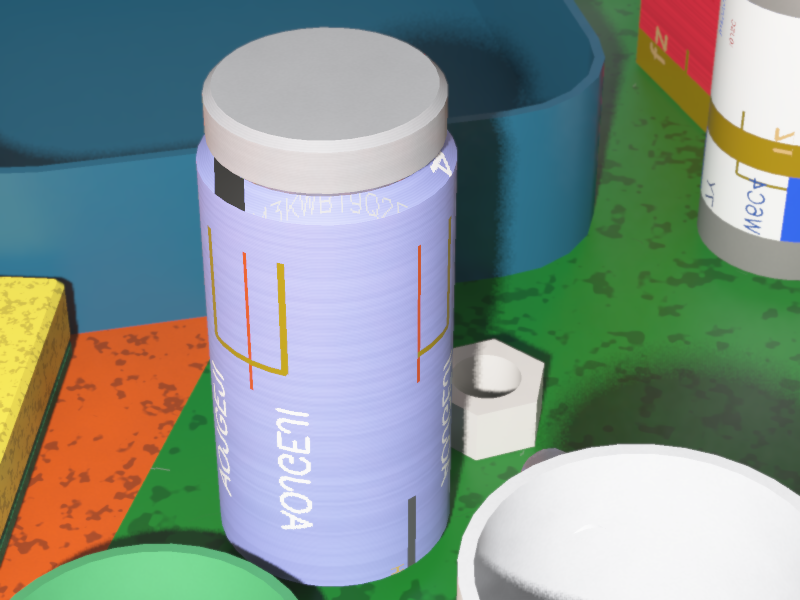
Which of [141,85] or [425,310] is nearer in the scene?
[425,310]

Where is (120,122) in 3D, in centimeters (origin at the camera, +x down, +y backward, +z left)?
(-6.5, -71.8, 10.3)

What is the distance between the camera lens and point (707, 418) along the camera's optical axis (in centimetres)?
58.3

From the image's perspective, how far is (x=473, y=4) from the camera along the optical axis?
0.795m

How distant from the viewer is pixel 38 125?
71.6 cm

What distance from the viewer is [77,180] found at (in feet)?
1.919

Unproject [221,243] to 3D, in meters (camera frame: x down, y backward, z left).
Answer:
(-0.014, -0.467, 0.043)

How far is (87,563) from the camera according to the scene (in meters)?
0.507

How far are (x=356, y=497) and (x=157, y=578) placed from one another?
0.058 meters

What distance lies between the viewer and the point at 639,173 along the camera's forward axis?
2.281ft

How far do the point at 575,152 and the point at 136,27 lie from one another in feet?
0.746

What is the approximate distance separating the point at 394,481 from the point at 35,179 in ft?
0.518

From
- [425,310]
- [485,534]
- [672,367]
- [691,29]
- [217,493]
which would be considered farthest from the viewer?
[691,29]

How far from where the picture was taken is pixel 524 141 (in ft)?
2.018

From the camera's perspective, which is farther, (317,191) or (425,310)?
(425,310)

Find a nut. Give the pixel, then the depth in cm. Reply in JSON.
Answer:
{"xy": [494, 399], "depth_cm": 56.3}

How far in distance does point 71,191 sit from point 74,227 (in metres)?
0.013

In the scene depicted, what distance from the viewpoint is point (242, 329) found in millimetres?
476
